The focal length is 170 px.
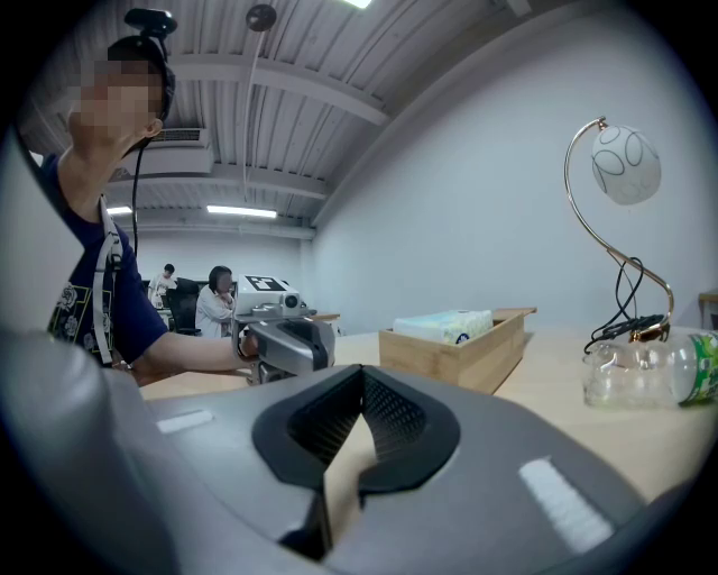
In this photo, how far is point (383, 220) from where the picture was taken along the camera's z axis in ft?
5.827

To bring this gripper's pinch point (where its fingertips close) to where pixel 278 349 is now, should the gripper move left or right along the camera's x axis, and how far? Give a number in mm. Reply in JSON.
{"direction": "left", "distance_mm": 68}

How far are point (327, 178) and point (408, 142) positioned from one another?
190.3 cm

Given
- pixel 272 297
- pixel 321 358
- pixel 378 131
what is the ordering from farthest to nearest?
pixel 378 131 > pixel 272 297 > pixel 321 358

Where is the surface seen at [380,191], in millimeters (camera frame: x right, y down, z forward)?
(243, -1081, 1787)

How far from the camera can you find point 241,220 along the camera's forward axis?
3344mm

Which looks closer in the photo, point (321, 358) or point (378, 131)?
point (321, 358)

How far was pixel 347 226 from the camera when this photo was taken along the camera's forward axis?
7.977 ft

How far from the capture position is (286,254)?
160.06 inches

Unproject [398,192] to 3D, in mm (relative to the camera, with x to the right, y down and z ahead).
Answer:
(393, -937, 1555)

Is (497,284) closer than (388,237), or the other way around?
(497,284)

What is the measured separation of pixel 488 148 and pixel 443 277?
99.8 centimetres

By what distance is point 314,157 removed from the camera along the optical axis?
2313mm

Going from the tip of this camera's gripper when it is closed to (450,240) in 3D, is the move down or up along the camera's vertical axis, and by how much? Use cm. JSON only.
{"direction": "up", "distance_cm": 38.7}

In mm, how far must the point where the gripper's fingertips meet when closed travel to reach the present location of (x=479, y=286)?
1184

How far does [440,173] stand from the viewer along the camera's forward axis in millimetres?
1153

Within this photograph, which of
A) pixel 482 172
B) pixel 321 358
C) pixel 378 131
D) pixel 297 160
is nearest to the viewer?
pixel 321 358

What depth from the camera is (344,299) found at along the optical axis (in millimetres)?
2530

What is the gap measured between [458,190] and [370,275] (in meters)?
1.252

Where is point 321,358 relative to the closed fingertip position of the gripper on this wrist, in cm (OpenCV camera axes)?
(-2.4, 0.6, 2.4)

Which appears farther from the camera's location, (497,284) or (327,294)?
(327,294)

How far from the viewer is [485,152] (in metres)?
0.825

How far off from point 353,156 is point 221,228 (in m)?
3.257

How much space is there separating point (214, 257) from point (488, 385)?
4790 mm

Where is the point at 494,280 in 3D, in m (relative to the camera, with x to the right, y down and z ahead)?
(0.841, -0.036, 0.899)

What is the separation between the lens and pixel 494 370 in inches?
7.54

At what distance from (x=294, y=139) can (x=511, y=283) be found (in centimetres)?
299.9
